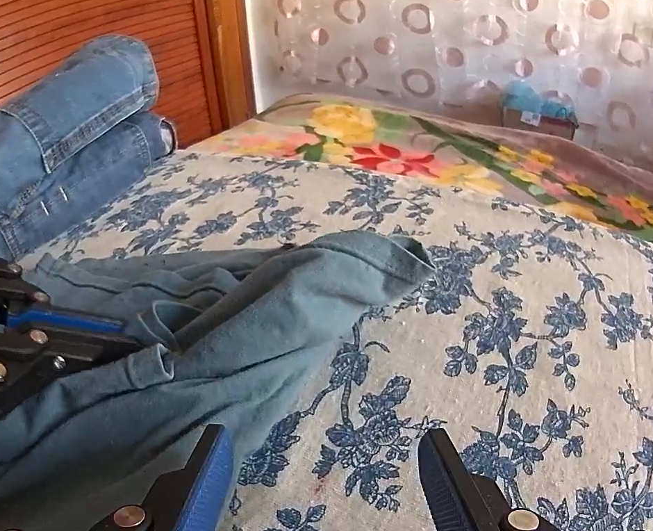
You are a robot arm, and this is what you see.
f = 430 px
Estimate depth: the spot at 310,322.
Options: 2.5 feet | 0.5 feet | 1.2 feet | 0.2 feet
0.5 feet

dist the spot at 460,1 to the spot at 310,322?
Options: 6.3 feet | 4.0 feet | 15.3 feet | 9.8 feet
6.3 feet

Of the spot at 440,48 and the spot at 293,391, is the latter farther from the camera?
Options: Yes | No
No

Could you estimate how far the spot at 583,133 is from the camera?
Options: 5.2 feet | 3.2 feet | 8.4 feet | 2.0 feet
5.2 feet

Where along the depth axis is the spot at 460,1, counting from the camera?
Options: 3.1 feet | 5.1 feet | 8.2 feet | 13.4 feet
5.1 feet

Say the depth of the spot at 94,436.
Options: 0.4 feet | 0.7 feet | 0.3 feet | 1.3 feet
0.4 feet

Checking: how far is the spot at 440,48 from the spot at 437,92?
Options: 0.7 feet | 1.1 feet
0.7 feet

